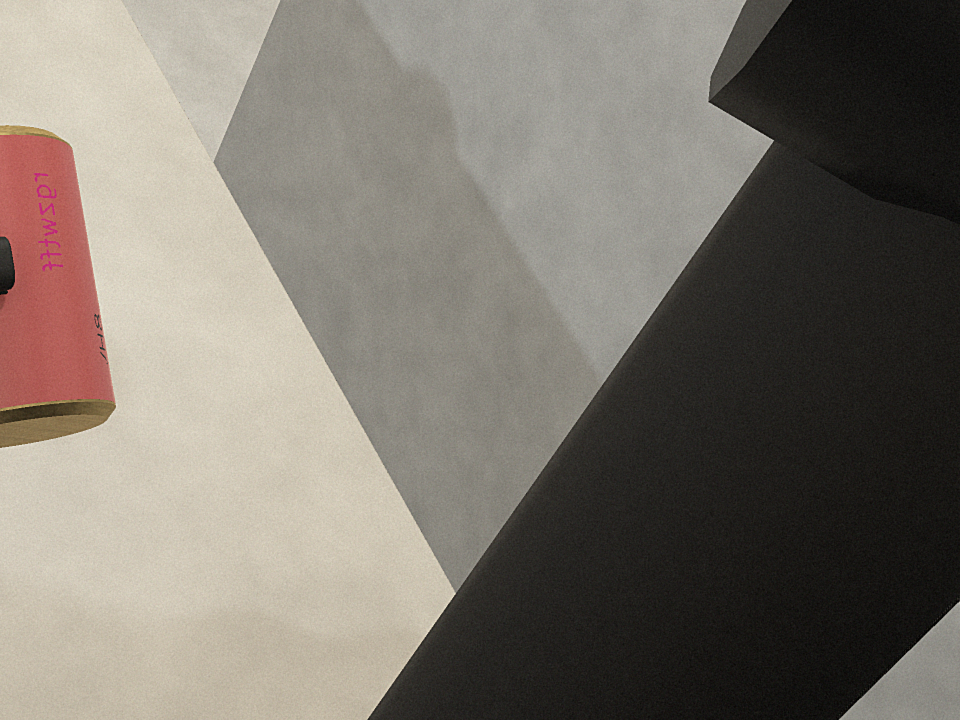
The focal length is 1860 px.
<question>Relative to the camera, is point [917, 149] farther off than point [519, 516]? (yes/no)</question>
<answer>No.</answer>
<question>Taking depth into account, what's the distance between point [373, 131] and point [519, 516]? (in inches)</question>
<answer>46.0 in.</answer>
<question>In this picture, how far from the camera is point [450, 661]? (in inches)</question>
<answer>16.0 in.</answer>
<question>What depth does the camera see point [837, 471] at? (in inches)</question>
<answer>12.4 in.</answer>
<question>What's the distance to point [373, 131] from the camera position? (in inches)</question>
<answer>60.6 in.</answer>
